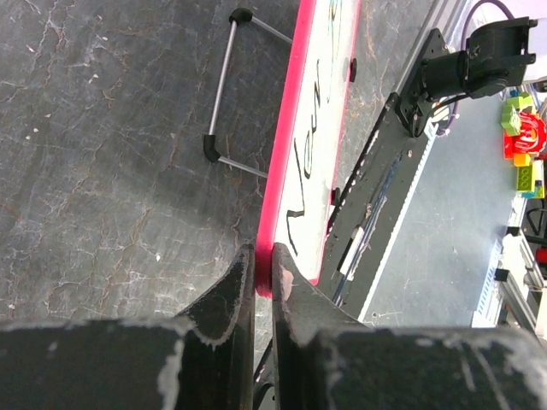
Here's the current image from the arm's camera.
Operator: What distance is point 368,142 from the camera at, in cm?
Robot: 51 centimetres.
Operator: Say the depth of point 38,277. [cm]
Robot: 25 centimetres.
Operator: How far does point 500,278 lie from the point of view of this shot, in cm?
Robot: 81 centimetres.
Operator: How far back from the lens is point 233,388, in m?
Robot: 0.06 metres.
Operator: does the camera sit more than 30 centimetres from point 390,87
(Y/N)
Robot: Y.
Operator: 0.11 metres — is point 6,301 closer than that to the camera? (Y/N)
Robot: N.
